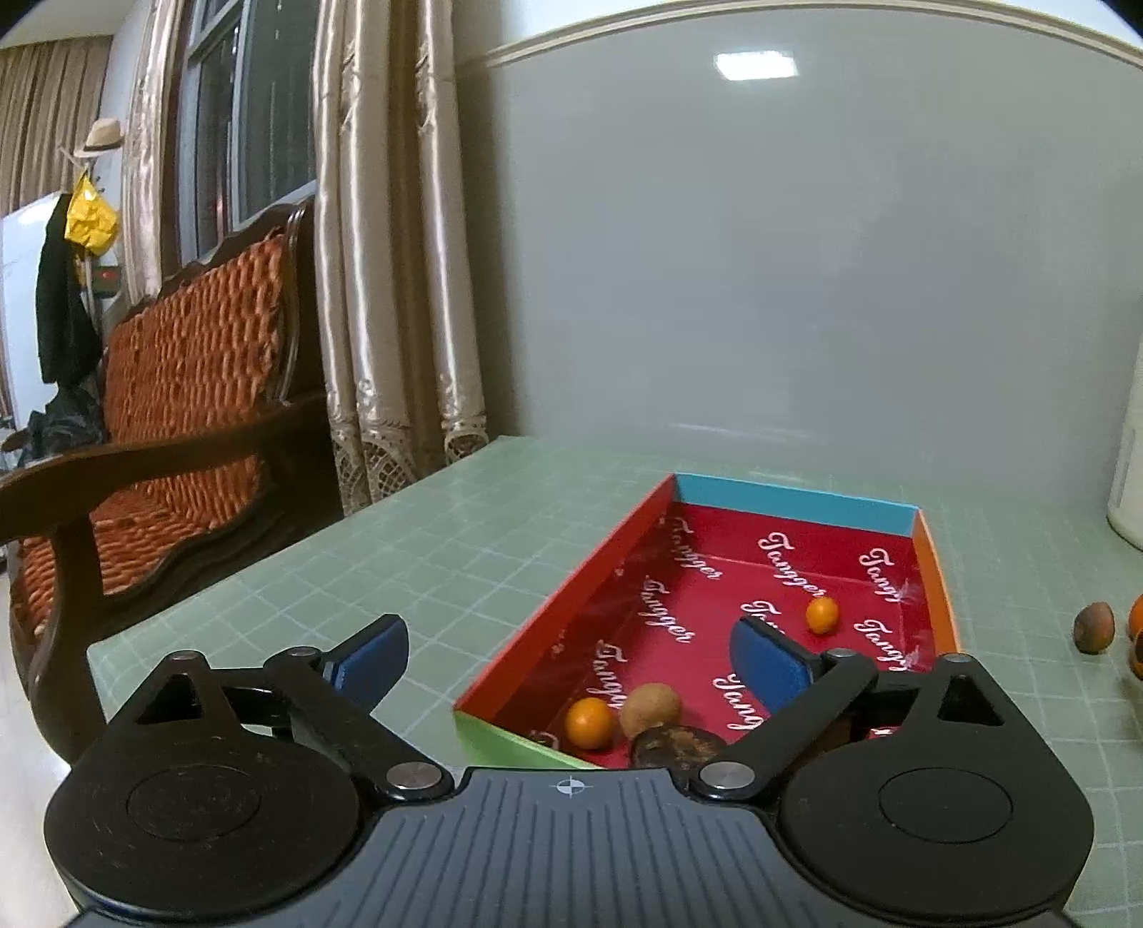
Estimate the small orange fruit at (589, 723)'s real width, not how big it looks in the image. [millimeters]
Close to 20 millimeters.
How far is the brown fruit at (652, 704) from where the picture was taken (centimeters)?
Close to 20.0 centimeters.
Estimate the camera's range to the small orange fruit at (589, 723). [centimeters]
Close to 20.0 centimeters.
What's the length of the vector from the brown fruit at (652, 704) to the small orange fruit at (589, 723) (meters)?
Close to 0.026 meters.
